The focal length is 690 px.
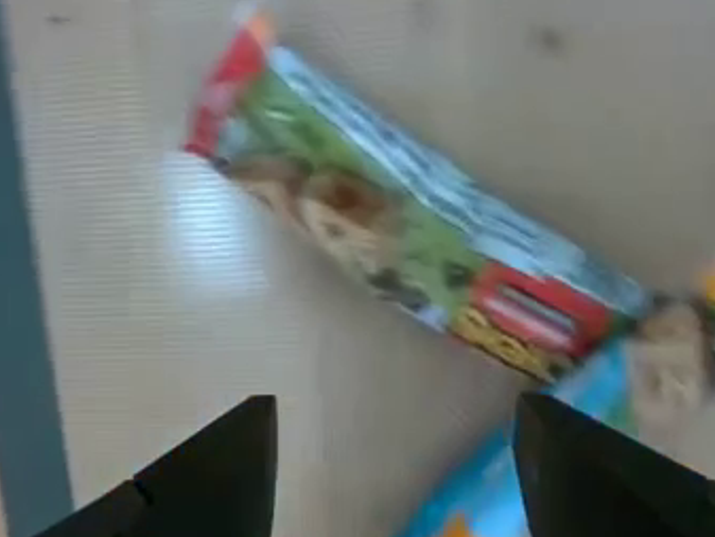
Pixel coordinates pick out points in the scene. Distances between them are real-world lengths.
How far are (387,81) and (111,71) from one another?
0.246 ft

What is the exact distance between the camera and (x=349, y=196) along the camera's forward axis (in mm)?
171

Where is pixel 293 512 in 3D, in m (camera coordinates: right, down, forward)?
(-0.019, 0.074, 0.204)

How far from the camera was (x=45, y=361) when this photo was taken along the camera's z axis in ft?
0.67

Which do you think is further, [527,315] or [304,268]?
[304,268]

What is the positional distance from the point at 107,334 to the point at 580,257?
134 millimetres

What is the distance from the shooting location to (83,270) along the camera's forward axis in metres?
0.20

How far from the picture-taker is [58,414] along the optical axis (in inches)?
8.13

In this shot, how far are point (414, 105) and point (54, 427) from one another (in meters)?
0.14

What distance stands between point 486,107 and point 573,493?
0.389ft

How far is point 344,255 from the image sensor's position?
0.18 meters

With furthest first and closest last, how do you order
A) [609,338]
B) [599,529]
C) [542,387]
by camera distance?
[542,387] → [609,338] → [599,529]

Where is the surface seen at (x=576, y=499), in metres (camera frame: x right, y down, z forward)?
(0.027, 0.028, 0.083)

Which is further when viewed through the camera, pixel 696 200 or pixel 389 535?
pixel 389 535

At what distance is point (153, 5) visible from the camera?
7.24 inches

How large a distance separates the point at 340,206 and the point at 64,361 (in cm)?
10.0

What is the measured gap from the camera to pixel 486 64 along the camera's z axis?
0.585 feet

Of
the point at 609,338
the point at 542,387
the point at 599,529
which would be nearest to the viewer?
the point at 599,529

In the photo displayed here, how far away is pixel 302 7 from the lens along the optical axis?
0.592ft

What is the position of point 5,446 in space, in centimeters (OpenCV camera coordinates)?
(-11.1, 5.6, 21.0)

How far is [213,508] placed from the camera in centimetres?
6.8

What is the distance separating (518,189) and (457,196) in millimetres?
17

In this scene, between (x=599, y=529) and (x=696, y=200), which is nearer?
(x=599, y=529)
